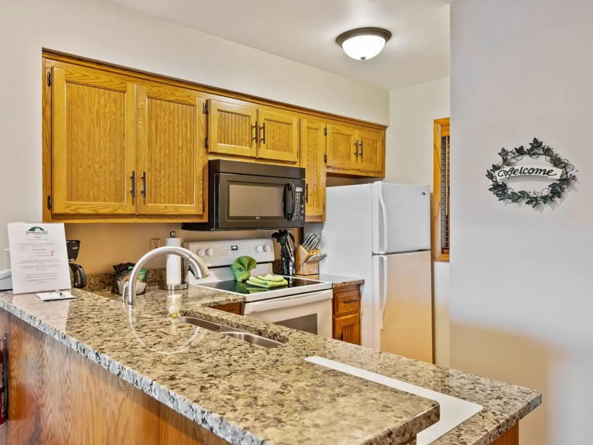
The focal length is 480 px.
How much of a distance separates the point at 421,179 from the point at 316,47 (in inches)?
56.3

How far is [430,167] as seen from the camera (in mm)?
3848

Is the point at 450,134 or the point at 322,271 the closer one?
the point at 450,134

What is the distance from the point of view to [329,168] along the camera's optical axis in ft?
12.0

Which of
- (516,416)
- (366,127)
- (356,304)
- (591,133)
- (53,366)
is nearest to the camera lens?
(516,416)

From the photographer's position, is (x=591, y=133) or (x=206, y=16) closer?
(x=591, y=133)

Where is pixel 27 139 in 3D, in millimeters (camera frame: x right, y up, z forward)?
(-1184, 367, 1991)

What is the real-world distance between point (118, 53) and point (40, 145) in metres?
0.64

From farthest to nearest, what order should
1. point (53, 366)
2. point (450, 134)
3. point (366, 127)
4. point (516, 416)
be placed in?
point (366, 127) → point (450, 134) → point (53, 366) → point (516, 416)

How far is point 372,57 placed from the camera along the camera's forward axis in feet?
10.1

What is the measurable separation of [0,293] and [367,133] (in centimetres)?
297

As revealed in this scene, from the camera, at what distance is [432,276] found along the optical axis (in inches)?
147

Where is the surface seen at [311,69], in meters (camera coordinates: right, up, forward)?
(0.10, 1.07, 3.40)

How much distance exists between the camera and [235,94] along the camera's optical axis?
2.96 meters

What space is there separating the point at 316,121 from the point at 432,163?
38.7 inches

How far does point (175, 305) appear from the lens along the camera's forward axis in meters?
2.03

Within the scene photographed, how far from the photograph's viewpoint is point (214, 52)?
9.14 ft

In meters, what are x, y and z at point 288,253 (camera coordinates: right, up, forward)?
(-0.07, -0.22, 3.50)

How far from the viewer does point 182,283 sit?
9.31ft

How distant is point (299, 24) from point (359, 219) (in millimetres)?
1370

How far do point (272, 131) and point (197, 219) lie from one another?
821mm

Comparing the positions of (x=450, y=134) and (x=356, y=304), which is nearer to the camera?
(x=450, y=134)

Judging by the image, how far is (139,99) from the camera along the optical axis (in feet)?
8.00
